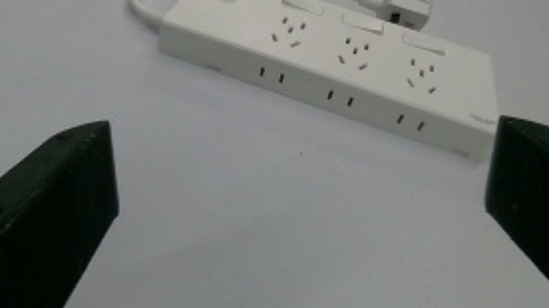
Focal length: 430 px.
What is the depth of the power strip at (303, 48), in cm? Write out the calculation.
Physical size ≈ 20.9 cm
Edge pixels: (174, 6), (495, 111)
Apparent size = √((495 − 174)² + (111 − 6)²) = 338 px
Distance = focal length × physical size ÷ apparent size = 430 × 20.9 ÷ 338 = 26.6 cm
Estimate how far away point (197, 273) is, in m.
0.183
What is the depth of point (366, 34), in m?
0.294
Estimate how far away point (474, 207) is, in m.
0.234
